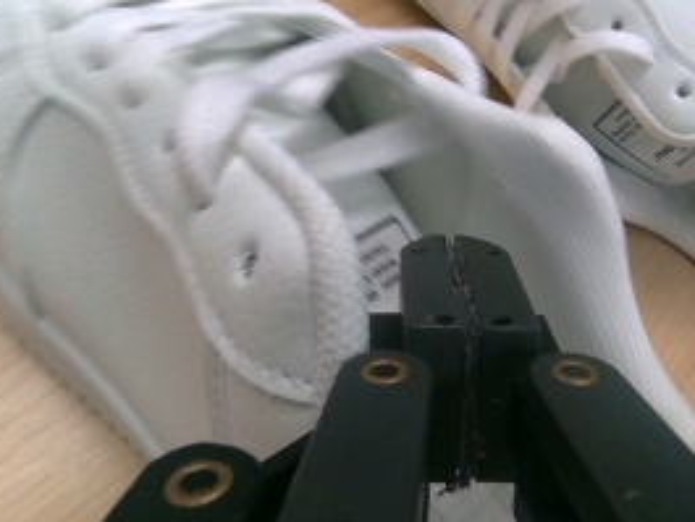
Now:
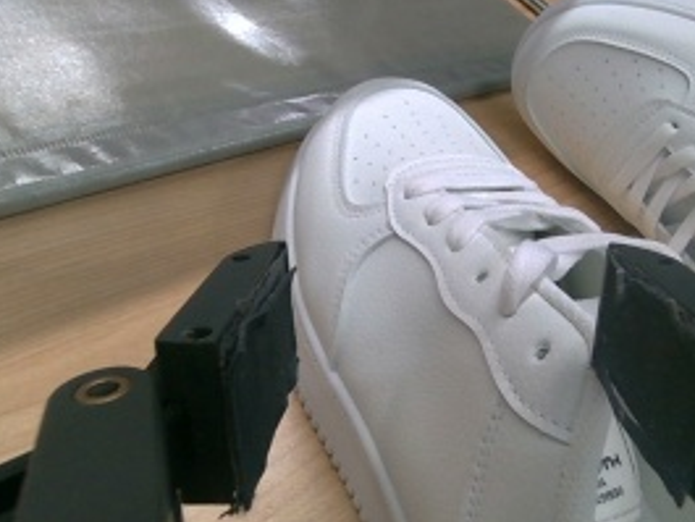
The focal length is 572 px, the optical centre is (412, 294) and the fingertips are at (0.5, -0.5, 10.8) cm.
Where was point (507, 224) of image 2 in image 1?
[224, 43]
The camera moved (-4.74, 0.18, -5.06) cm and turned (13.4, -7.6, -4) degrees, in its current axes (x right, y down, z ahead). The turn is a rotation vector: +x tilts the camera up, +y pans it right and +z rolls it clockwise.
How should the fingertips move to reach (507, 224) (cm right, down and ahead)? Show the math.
Match in image 1: (224, 43)
Lens distortion: small
Corrected for the turn = (224, 43) rotated by (-13.4, 7.6, 4) degrees = (327, 187)
Shift in x = 327 - 507 = -180 px
Pixels from centre = 327 - 412 = -85 px
Depth = (focal length * move right - pixels from centre * move ahead) / shift = (572 * (-4.74) - (-85) * (-5.06)) / (-180) = (-2711.28 - 430.1) / (-180) = -3141.38 / (-180) = 17.5 cm
Right of the camera = (x - centre x) * depth / focal length = (507 - 412) * 17.5 / 572 = 2.9 cm
Down from the camera = (y - centre y) * depth / focal length = (224 - 294) * 17.5 / 572 = -2.1 cm
Offset = (right, down, depth) - fingertips = (2.9, -2.1, 17.5) - (0.5, -0.5, 10.8) = (2.4, -1.6, 6.7) cm
Between the fingers? no
